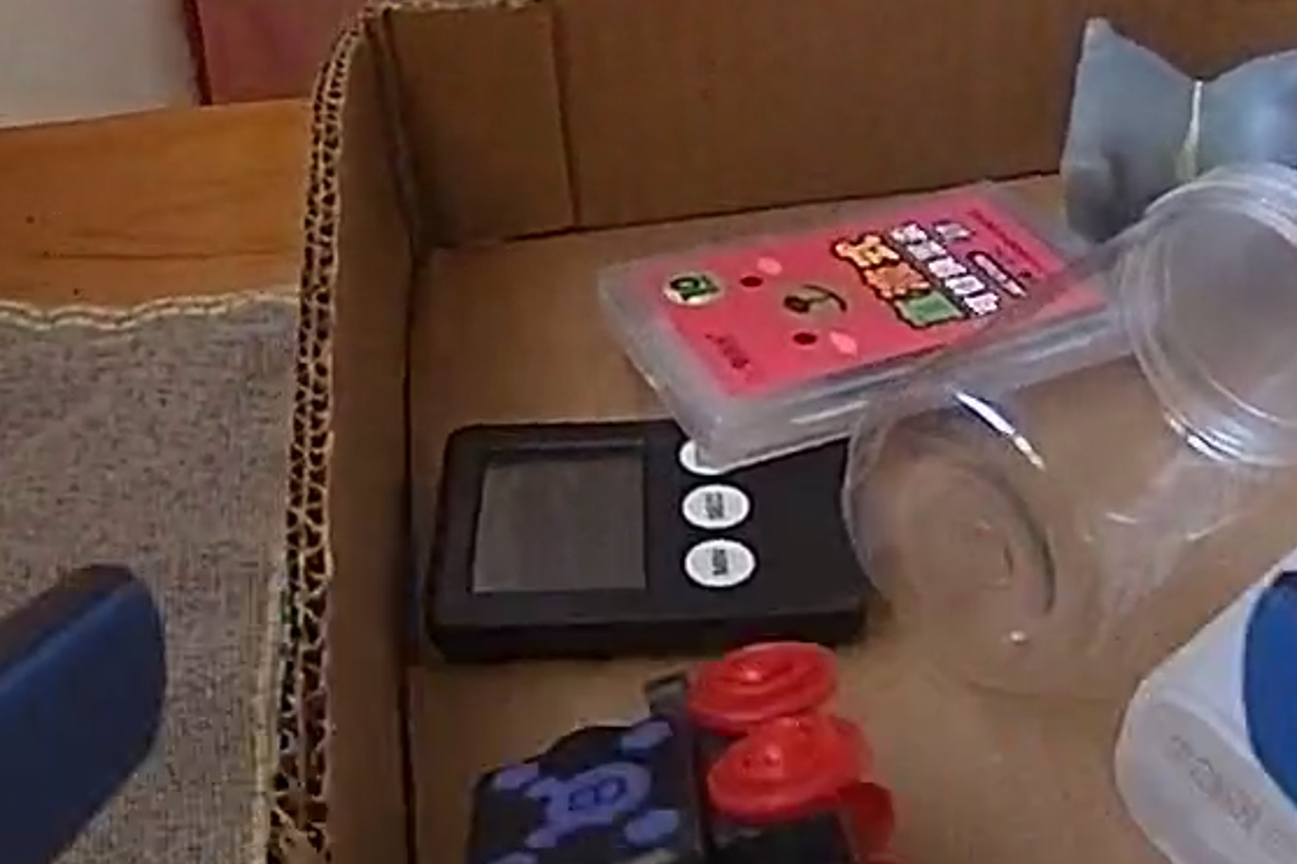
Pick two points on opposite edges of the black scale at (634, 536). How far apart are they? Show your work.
Physical span ≈ 6.9 cm
Edges: (425, 546), (851, 535)
Span in pixels = √((851 - 425)² + (546 - 535)²) = 426 px
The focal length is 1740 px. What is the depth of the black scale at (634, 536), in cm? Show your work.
Depth = focal length · physical span / span in pixels = 1740 · 6.9 / 426 = 28.2 cm
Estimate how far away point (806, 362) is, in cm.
29.8
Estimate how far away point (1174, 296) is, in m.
0.29
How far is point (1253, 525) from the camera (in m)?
0.28
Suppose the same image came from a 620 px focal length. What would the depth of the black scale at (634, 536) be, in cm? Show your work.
Depth = focal length · physical span / span in pixels = 620 · 6.9 / 426 = 10.0 cm
